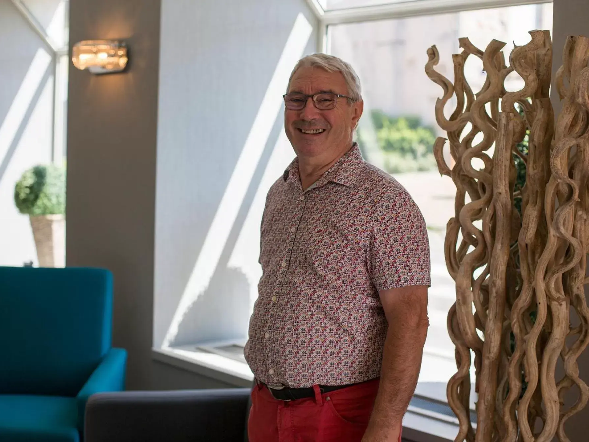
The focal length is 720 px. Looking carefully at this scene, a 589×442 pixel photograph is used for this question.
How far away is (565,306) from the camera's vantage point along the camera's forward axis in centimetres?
168

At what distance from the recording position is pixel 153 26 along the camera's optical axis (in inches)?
132

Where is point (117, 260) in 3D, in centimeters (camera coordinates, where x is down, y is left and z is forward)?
(20, 88, 357)

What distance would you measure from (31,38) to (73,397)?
11.8 feet

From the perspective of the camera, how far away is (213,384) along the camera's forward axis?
3.17m

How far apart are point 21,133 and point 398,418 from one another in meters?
4.89

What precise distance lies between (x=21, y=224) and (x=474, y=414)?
4.51 metres

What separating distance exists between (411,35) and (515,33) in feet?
1.76

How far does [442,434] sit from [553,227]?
0.90 metres

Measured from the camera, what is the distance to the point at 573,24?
199 centimetres

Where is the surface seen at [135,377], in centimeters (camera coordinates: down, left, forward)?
(77, 78, 354)

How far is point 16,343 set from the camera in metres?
3.09

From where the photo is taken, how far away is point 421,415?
2.43 meters

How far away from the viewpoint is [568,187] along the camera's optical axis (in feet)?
5.37

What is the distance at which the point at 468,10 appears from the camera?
10.2 ft

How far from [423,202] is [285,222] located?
1.58m

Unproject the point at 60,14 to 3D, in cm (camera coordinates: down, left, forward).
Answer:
(-158, 178, 550)

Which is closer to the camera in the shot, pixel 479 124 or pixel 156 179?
pixel 479 124

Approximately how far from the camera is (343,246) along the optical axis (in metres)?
1.69

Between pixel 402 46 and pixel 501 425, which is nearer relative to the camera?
pixel 501 425
